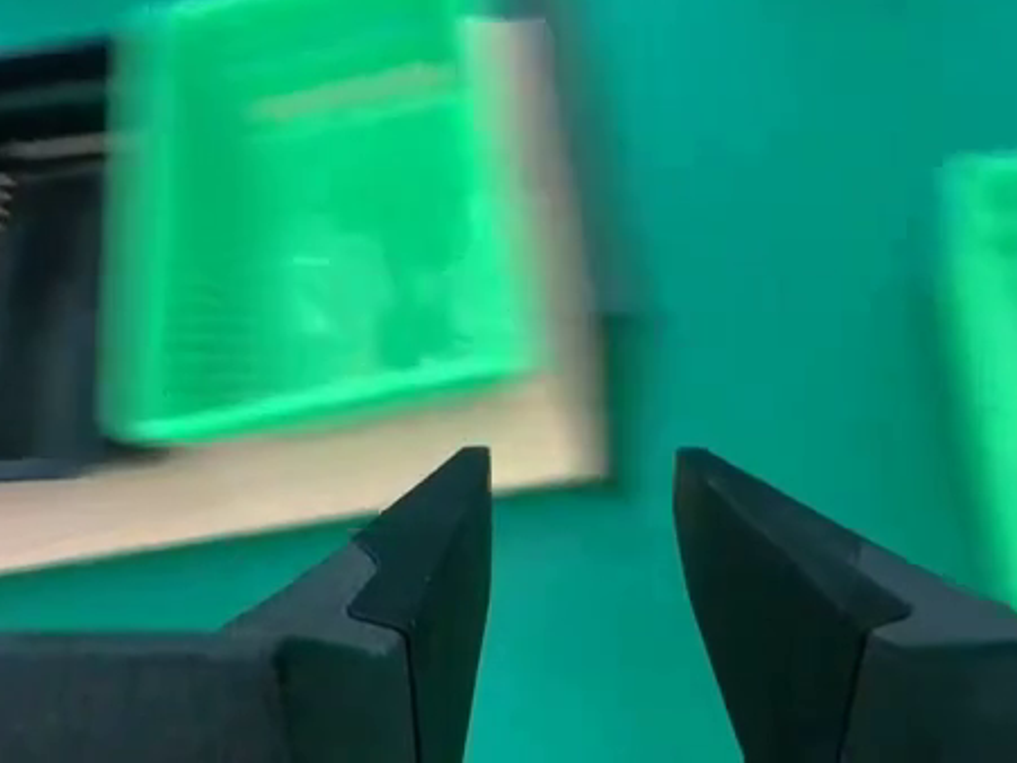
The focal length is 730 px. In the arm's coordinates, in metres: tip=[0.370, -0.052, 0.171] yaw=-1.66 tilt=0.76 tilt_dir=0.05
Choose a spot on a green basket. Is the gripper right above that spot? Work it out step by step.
Green basket: pixel (316, 292)
Going straight down, the gripper lands at: (607, 599)
Gap right in the picture: about -0.100 m
Gap up in the picture: about 0.104 m
Picture right, in the arm's axes = (cos(yaw), sin(yaw)) = (cos(-1.66), sin(-1.66)) = (-0.089, -0.996)
Picture up, in the arm's axes = (-sin(yaw), cos(yaw)) = (0.996, -0.089)
Move = gap right * picture right + gap up * picture up = -0.100 * (-0.089, -0.996) + 0.104 * (0.996, -0.089) = (0.112, 0.090) m
Target = tip + move = (0.370, -0.052) + (0.112, 0.090) = (0.482, 0.038) m
Length of the move = sqrt(0.112^2 + 0.090^2) = 0.144 m
Lined up (within 0.02 m)? 0.144 >= 0.02, so no
